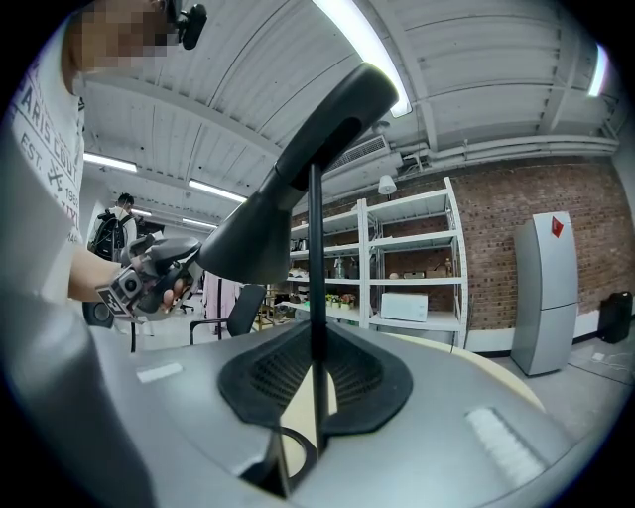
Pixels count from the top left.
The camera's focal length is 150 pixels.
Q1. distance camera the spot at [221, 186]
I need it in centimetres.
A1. 275.0 centimetres

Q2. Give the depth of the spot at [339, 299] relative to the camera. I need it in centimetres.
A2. 208.6 centimetres

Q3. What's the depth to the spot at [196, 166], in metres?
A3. 2.050 metres

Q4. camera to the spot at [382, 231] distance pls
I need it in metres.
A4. 2.127 metres

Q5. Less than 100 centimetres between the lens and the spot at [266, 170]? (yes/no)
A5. no

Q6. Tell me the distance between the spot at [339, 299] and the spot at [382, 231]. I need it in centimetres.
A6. 117.5 centimetres

